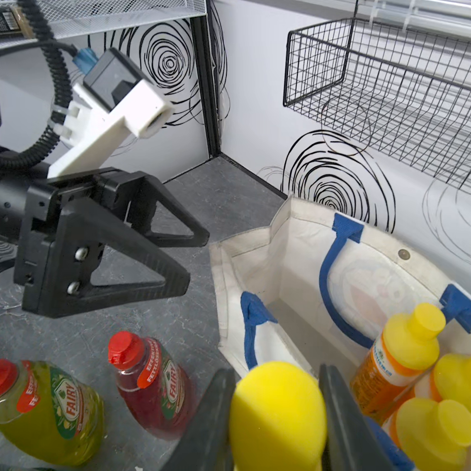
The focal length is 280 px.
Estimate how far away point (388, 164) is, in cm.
54.3
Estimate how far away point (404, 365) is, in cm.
28.1
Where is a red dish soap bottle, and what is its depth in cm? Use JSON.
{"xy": [154, 384], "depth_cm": 29.6}
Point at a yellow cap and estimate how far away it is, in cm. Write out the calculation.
Location: (428, 321)
Edge pixels: (414, 336), (437, 308)
Size in the image = √((437 − 414)² + (336 − 308)²) = 36 px
Actual size ≈ 3.4 cm
Depth = focal length × actual size ÷ size in the image = 280 × 3.4 ÷ 36 = 26.4 cm
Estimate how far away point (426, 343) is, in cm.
26.7
